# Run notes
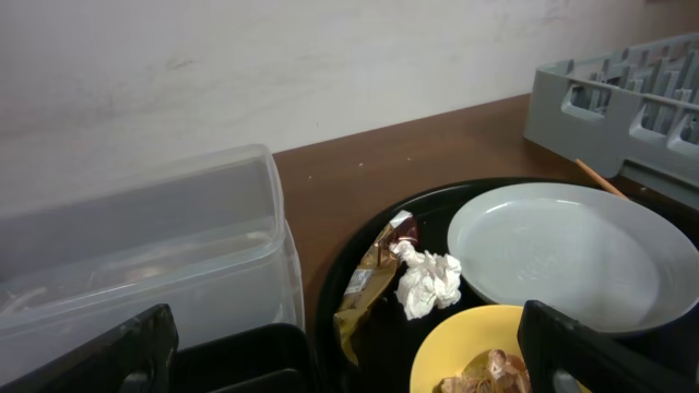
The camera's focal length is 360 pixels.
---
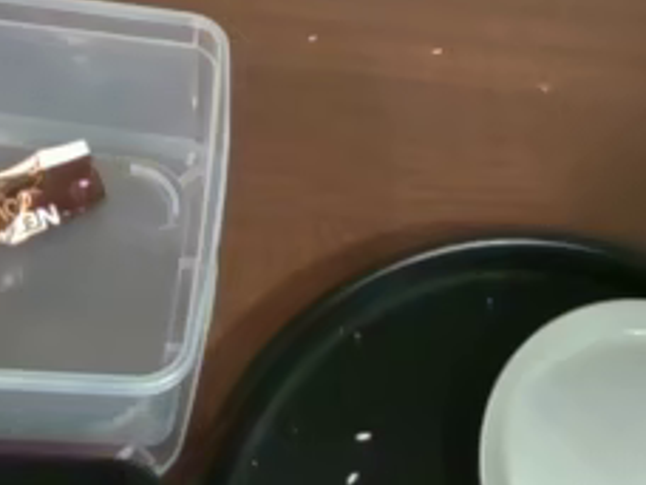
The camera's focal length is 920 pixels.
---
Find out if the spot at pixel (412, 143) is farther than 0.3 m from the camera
yes
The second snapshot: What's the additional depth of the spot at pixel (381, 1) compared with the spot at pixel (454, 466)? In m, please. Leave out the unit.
0.162
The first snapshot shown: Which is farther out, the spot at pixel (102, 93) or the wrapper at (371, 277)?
spot at pixel (102, 93)
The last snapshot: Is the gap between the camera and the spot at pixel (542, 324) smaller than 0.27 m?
no
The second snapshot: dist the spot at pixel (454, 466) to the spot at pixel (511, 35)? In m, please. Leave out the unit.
0.297
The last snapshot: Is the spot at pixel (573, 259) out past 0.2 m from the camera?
yes
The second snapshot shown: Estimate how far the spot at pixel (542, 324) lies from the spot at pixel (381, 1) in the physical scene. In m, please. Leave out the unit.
0.245
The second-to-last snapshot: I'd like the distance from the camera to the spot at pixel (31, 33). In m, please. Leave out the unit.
0.445
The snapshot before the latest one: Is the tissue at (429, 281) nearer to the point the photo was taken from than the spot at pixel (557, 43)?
yes
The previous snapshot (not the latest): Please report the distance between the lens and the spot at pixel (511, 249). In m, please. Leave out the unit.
0.331
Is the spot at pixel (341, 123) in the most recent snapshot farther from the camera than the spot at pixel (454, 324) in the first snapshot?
yes
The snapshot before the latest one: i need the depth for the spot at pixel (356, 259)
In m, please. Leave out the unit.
0.342
